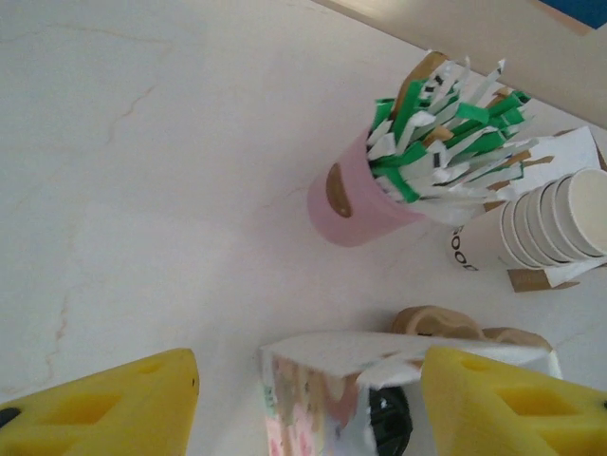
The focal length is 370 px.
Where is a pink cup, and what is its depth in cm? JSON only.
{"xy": [351, 211], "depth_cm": 37.6}
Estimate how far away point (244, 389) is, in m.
0.39
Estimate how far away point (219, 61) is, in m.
0.48
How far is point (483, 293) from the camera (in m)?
0.52
